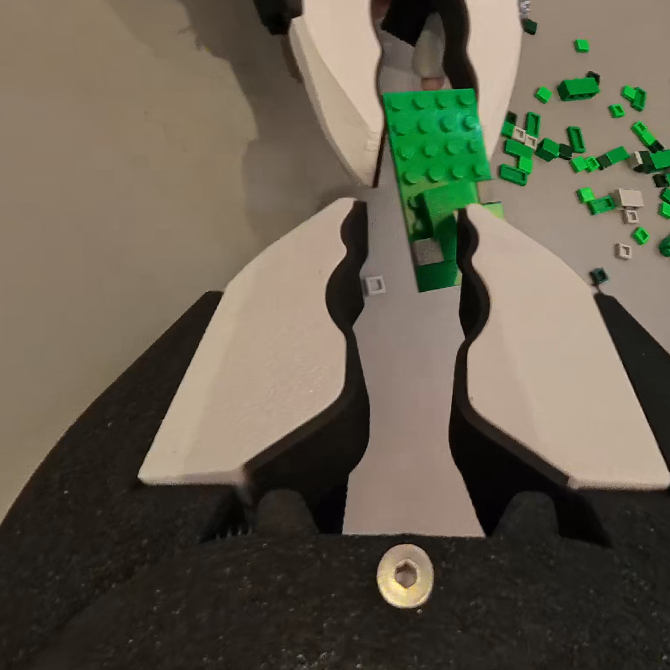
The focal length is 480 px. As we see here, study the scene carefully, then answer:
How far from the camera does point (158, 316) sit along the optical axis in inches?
7.72

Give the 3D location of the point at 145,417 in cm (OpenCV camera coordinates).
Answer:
(-2.6, 1.0, 7.8)

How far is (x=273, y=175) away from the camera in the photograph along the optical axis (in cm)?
21.1

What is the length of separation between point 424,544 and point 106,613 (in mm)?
32

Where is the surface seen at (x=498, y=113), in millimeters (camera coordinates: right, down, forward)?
(58, -78, 151)

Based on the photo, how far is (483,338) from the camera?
8.2cm

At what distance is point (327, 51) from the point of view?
134 mm

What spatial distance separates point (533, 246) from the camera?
0.327ft

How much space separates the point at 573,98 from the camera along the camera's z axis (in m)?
0.25

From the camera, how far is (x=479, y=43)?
0.466 feet

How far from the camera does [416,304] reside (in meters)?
0.22

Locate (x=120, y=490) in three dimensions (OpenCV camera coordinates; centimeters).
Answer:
(-2.6, 1.8, 7.0)

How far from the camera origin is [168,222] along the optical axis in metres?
0.20
